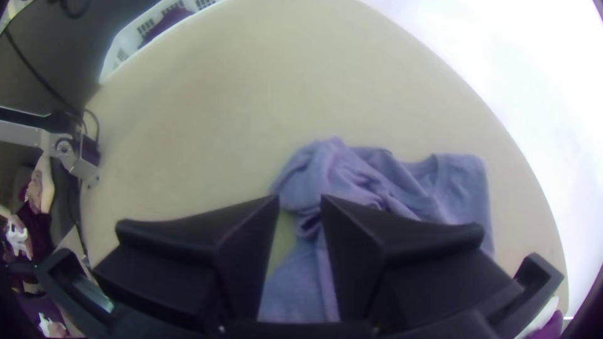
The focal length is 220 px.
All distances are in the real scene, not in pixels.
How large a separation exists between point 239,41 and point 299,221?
34.0 centimetres

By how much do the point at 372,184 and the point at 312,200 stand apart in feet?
0.21

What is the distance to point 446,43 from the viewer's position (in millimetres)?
369

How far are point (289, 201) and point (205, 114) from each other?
0.615 ft

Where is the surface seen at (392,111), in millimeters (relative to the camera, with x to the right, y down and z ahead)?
(123, -44, 272)

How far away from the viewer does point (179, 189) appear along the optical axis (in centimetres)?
25.2

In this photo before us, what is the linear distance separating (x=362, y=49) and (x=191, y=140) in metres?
0.30

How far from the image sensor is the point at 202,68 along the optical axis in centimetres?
34.6

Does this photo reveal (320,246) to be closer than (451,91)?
Yes

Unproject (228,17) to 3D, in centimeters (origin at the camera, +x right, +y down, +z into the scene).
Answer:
(-16.8, -29.1, 41.6)

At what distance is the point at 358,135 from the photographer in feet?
0.86

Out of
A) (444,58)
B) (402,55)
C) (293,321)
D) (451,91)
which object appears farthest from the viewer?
(444,58)

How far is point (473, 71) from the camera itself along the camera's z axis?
1.057 ft

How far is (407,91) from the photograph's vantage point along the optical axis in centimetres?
28.4

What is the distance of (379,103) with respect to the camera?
279mm

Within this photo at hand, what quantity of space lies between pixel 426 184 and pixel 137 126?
454mm

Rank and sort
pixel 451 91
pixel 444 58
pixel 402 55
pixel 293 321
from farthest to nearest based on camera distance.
1. pixel 444 58
2. pixel 402 55
3. pixel 451 91
4. pixel 293 321

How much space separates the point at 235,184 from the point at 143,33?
2.816 feet

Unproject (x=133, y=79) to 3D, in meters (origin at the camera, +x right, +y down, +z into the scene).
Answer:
(-0.395, -0.152, 0.374)

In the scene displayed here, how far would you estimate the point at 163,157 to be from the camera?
0.904 feet

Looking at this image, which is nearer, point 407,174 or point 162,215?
point 407,174

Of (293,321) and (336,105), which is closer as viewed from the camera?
(293,321)

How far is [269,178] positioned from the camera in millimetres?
248
